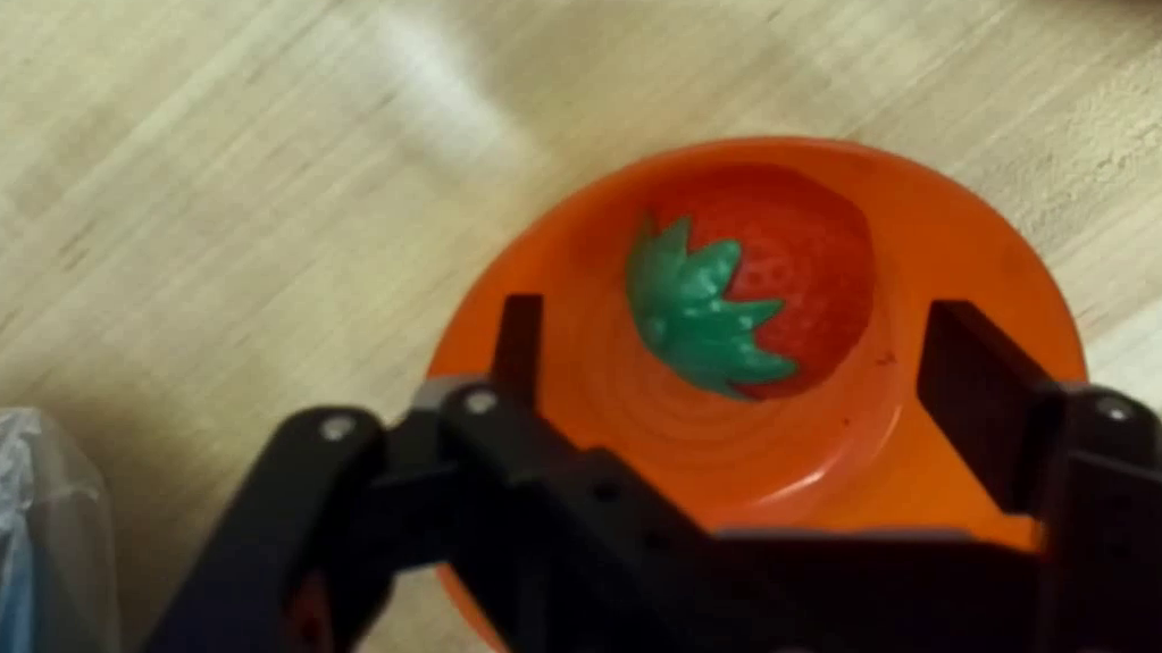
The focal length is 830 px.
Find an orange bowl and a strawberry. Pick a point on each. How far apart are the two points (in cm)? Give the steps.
Orange bowl: at (830, 459), depth ≈ 19.4 cm
Strawberry: at (750, 266), depth ≈ 15.6 cm
Offset across the image ≈ 5.3 cm
Depth offset = 19.4 - 15.6 = 3.8 cm
Straight-line distance = √(offset across the image² + depth offset²) = √(5.3² + 3.8²) = 6.5 cm
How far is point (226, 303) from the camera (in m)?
0.184
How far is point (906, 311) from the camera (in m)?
0.180
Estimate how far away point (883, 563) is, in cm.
9.0
